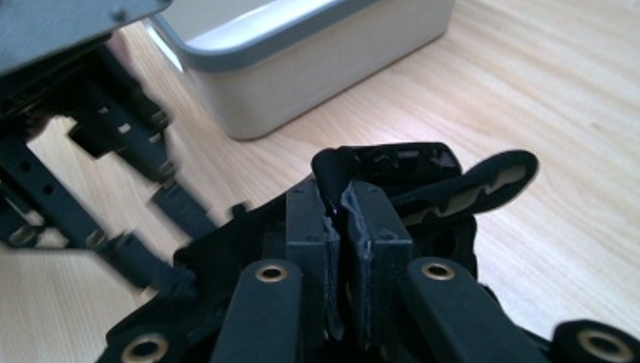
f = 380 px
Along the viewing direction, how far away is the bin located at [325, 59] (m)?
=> 0.287
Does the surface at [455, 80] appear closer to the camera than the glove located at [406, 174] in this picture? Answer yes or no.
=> no
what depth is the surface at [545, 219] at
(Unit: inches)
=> 9.7
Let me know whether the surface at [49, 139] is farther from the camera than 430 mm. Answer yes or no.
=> no
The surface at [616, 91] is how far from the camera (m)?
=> 0.312
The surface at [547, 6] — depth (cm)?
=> 39.2
